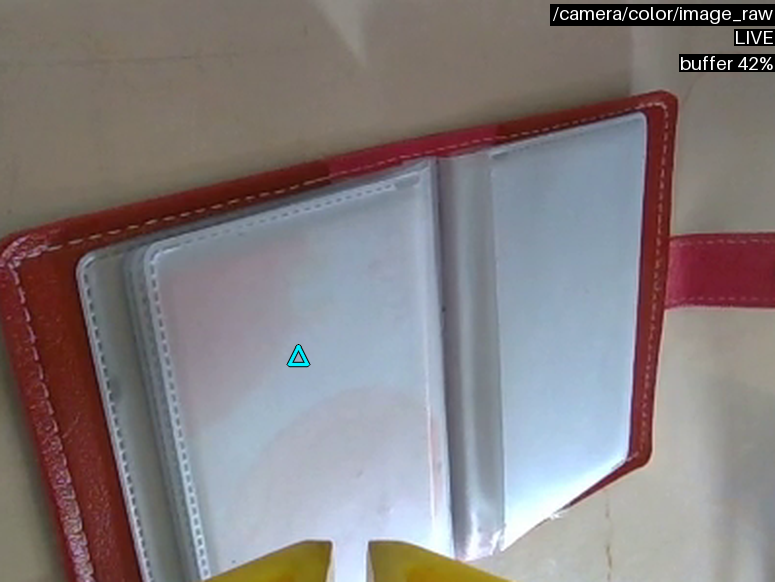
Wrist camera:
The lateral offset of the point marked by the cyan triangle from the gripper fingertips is 0.8 centimetres to the left.
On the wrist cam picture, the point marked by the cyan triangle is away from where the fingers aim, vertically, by 0.7 centimetres up.
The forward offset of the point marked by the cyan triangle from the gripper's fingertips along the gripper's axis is 4.2 centimetres.
